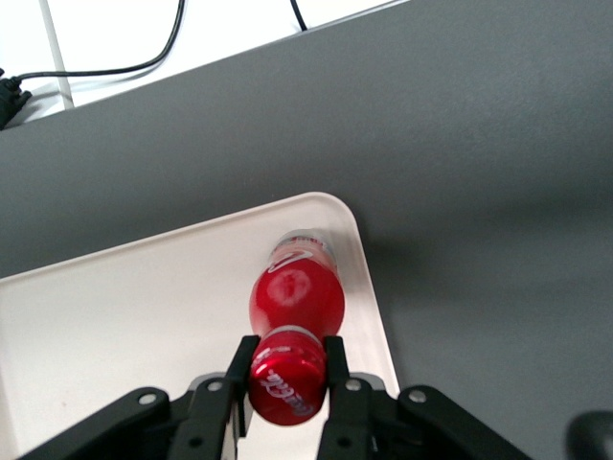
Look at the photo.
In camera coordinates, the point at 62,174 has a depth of 33.3 cm.
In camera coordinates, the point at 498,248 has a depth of 28.5 cm.
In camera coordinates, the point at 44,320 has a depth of 33.4 cm.
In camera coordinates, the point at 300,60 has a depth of 30.5 cm.
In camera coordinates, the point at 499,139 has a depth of 28.5 cm.
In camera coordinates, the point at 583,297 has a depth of 27.7 cm.
